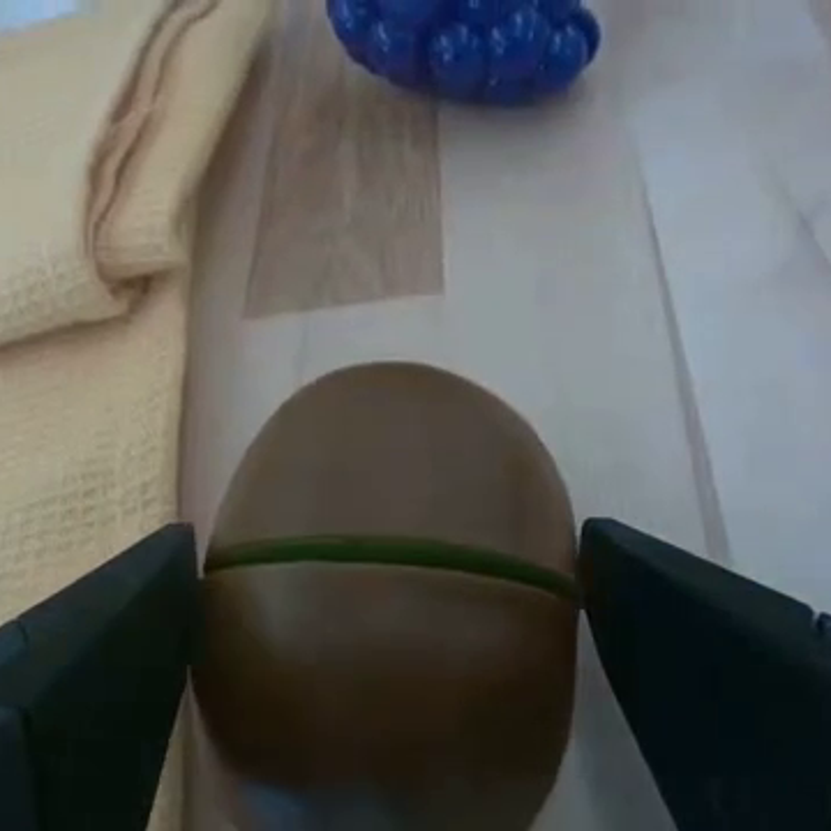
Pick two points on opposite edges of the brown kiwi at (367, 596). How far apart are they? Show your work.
True size ≈ 4.5 cm
Endpoints: (201, 596), (578, 596)
Apparent size = 578 − 201 = 377 px
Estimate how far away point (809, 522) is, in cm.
11.6
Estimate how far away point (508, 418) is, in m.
0.100
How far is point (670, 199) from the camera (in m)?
0.156
